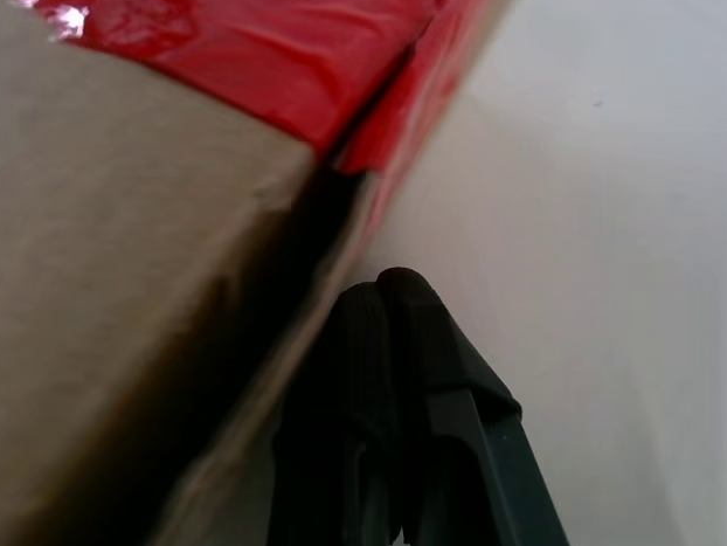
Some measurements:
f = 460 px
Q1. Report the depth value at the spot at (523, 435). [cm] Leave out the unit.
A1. 6.1

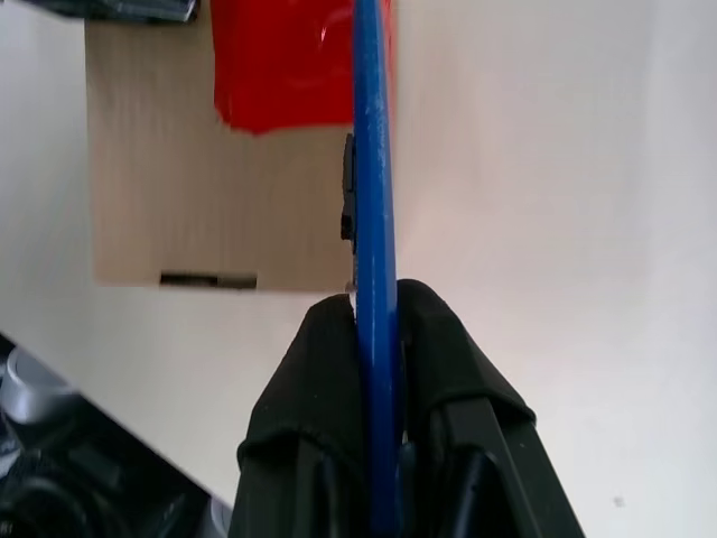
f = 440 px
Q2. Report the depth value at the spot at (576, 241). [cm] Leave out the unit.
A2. 19.3

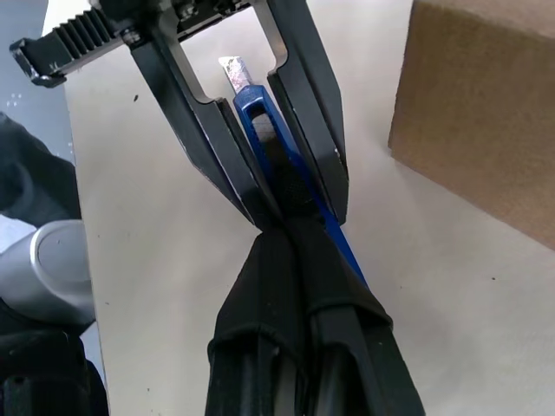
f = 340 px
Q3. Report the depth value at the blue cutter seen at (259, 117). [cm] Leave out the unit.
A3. 11.8

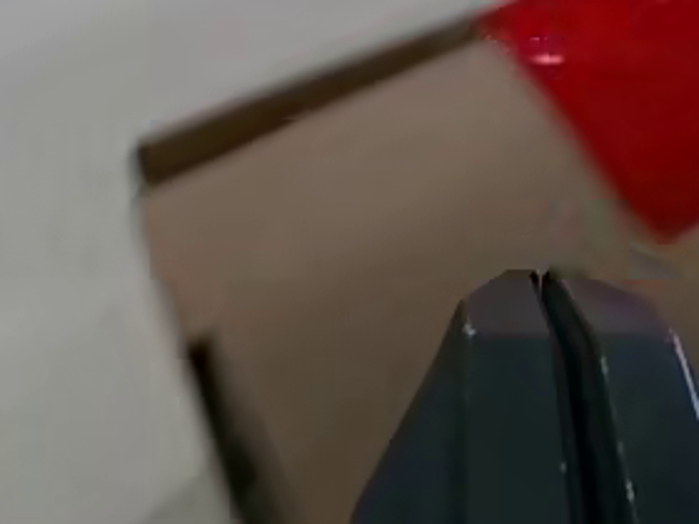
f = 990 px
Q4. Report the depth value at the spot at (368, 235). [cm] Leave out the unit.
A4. 11.6

